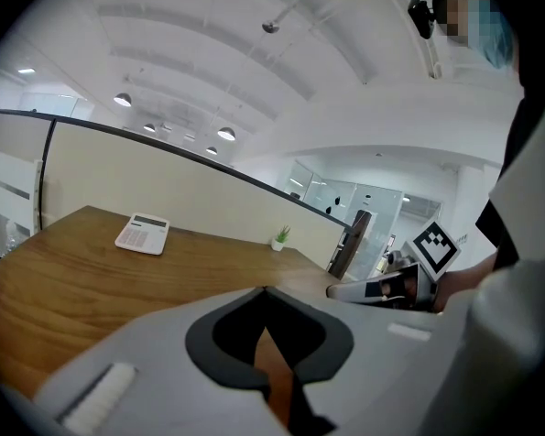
**Find the distance between the point at (178, 227) and the point at (164, 209). (Unit: cm)**
8.4 cm.

**If I'm looking through this camera, how far away is the point at (376, 265), in cm?**
268.3 cm.

**I want to know how far the calculator @ (142, 233) is from the camera. (Unit: cm)**
28.1 cm.

**Could you estimate how far the point at (164, 209) is from the camera, in cm?**
40.7 cm.

**The point at (357, 166) — depth, in cm?**
331.3 cm.

**From the camera, how far is the point at (216, 255), in cm?**
40.0 cm.

